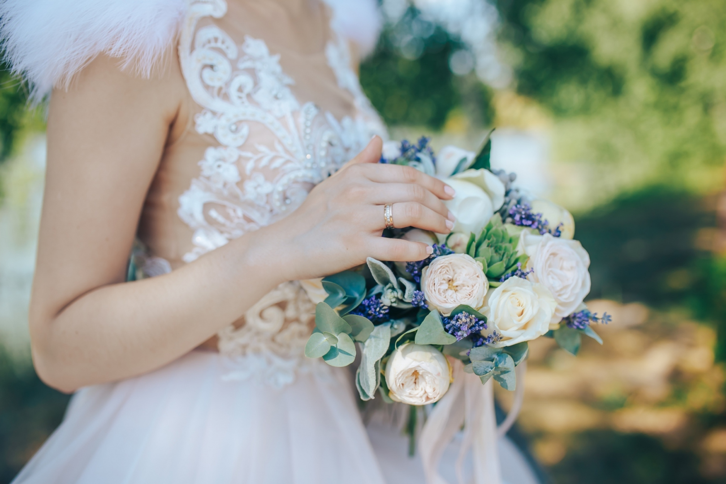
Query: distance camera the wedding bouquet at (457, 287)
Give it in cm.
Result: It's roughly 46.7 centimetres from the lens.
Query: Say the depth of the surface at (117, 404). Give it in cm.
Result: The surface at (117, 404) sits about 61.1 centimetres away.
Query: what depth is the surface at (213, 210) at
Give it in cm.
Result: 60.1 centimetres.
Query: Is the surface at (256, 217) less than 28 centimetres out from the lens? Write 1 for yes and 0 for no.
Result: 0
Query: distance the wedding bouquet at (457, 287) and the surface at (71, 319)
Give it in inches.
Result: That's roughly 14.4 inches.
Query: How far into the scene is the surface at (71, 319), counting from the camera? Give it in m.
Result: 0.531 metres from the camera.
